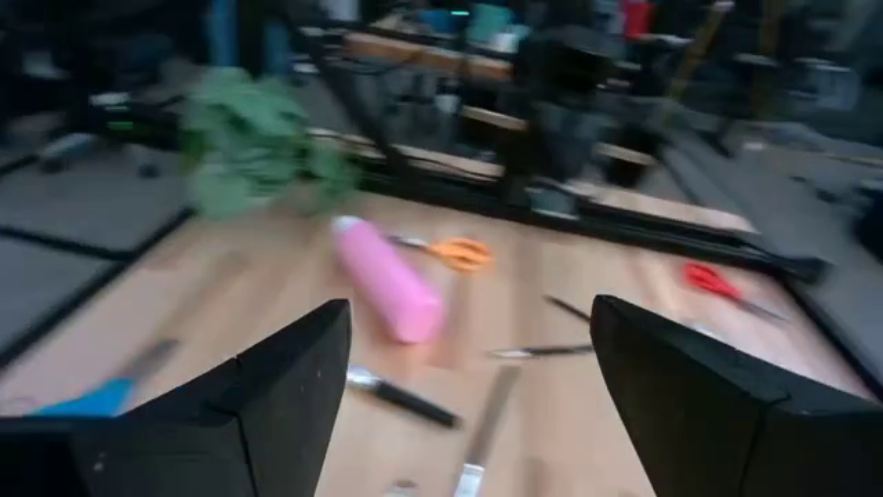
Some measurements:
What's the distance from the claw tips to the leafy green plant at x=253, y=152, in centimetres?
Something like 43.3 centimetres.
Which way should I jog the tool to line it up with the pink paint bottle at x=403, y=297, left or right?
Left, judging by the image.
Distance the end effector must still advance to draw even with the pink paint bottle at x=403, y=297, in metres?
0.250 metres more.
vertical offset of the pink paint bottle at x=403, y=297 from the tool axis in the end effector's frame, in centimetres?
Move the gripper 11.9 centimetres down.
